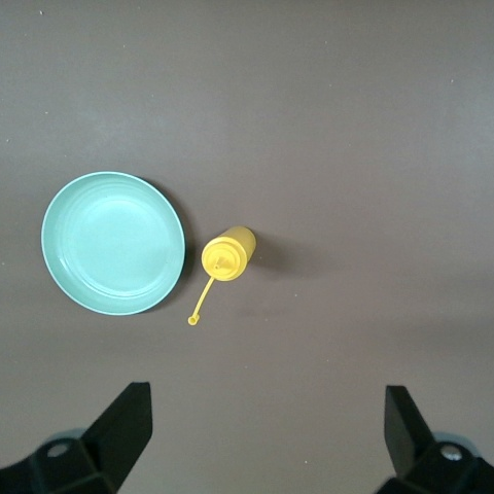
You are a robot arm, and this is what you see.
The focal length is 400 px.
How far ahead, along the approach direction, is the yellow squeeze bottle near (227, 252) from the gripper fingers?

Approx. 250 millimetres.

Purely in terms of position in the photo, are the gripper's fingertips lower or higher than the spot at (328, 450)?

Higher.

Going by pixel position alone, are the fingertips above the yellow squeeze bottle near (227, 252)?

No.

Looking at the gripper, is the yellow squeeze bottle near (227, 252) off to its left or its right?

Left.

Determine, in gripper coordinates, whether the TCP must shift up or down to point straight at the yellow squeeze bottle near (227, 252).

Up.

